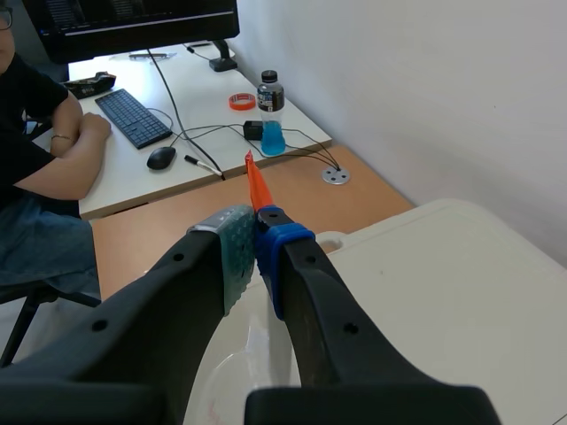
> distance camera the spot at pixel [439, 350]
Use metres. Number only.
0.357
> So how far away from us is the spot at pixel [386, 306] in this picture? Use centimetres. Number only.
39.4
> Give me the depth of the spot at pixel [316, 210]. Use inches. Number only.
32.5
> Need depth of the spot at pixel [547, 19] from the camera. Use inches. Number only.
18.6
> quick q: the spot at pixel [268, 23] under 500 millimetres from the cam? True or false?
false
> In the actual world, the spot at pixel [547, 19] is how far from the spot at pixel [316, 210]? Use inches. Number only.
20.8
